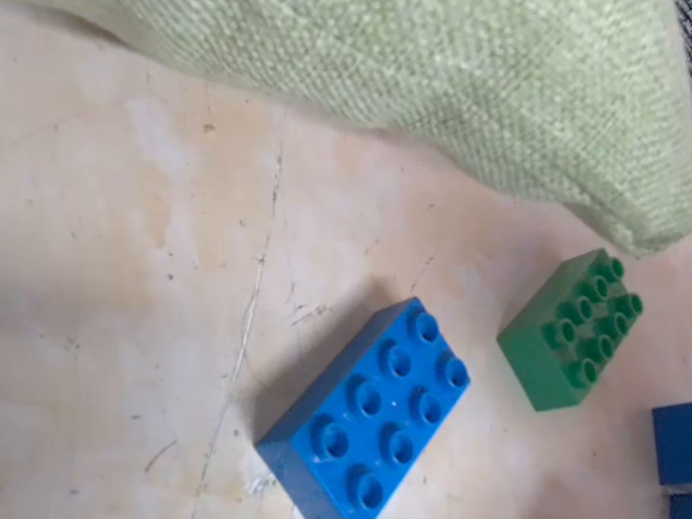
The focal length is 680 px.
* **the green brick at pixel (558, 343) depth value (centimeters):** 24.2
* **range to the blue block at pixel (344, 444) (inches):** 7.0
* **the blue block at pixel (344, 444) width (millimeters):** 35
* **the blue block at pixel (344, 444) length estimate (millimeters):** 66
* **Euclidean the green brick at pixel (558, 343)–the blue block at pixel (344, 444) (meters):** 0.104
